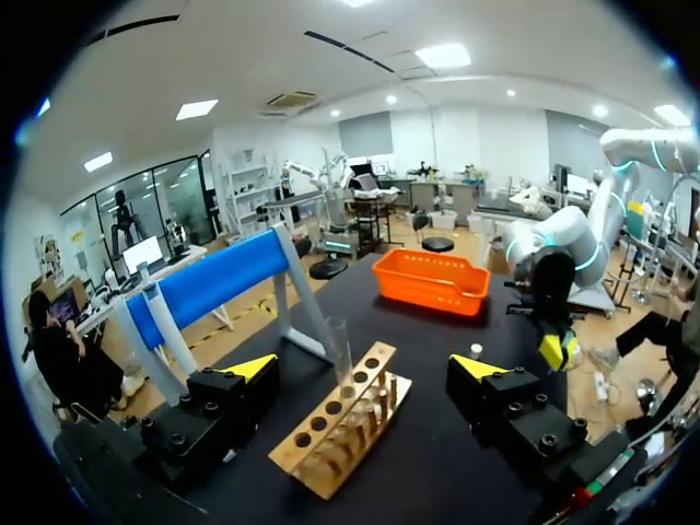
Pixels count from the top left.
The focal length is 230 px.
[request] From the camera's point of view, how much farther is the small white stopper at (475, 352) than the test tube at (340, 354)?
A. 6 inches B. 10 inches
[reply] A
[request] From the viewpoint of this shot, is pixel (189, 199) under 80 inches away?
A. No B. Yes
[reply] A
[request] Would pixel (400, 330) be farther from the viewpoint than pixel (420, 407)?
A. No B. Yes
[reply] B
